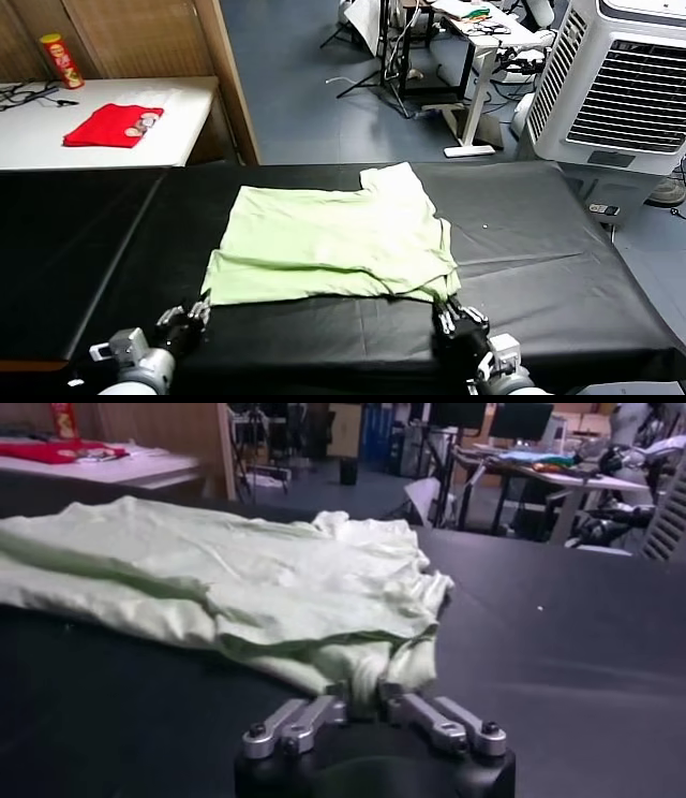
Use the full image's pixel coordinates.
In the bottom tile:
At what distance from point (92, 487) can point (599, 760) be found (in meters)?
0.871

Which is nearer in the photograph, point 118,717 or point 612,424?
point 118,717

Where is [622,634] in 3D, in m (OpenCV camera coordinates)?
(0.273, 0.028, 0.343)

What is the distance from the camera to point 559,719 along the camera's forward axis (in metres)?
0.241

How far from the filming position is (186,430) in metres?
1.435

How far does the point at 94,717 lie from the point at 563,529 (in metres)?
1.707

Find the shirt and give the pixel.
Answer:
(216,586)

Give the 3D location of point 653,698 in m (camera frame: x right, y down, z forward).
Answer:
(0.235, 0.071, 0.265)

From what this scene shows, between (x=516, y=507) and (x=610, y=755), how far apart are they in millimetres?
4021

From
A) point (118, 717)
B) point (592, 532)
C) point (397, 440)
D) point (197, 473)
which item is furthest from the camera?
point (397, 440)

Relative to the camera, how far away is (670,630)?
0.356 metres

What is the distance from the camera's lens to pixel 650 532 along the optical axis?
113.5 centimetres

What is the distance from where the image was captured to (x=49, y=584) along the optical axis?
0.313 m

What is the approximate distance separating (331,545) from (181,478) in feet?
2.812

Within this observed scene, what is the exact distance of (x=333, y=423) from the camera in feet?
23.388

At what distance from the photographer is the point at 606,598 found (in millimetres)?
413

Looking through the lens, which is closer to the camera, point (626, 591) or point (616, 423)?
point (626, 591)

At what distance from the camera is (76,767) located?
0.618 ft
